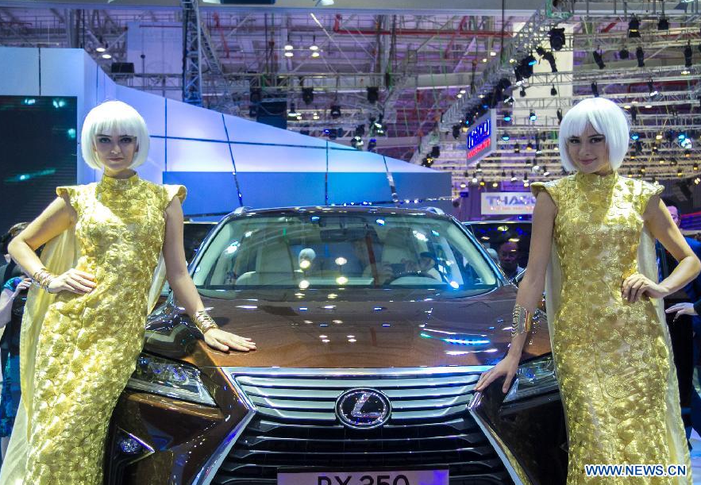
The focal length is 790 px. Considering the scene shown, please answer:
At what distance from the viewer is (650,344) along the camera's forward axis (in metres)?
2.40

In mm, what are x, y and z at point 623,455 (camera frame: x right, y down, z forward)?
(804, 626, 2335)

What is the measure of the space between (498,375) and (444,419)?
0.22m

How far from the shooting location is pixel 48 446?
94.2 inches

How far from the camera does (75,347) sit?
251 centimetres

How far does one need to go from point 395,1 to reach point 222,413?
454 inches

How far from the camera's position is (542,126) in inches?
1017

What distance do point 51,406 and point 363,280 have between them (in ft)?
4.64

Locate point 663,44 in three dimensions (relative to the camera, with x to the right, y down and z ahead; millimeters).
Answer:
(7167, -4547, 18194)

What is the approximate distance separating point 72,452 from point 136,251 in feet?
2.13

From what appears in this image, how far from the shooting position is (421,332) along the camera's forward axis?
2522mm

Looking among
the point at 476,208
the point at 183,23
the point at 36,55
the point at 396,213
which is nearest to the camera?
the point at 396,213

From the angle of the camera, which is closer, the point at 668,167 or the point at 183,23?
the point at 183,23

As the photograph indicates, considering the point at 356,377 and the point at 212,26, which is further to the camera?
the point at 212,26

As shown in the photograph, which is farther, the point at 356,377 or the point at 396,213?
the point at 396,213

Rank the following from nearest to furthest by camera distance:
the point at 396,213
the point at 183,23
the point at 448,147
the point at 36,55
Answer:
the point at 396,213 → the point at 36,55 → the point at 183,23 → the point at 448,147

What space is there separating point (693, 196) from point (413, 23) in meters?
19.0

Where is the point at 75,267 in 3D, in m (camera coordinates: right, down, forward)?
(-0.94, 0.08, 2.71)

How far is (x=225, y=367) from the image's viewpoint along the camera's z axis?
2.37 meters

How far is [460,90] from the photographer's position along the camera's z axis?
23642mm

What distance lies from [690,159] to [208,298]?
3378 cm

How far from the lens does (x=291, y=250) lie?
3.62m

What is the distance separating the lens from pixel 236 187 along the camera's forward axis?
42.2 ft
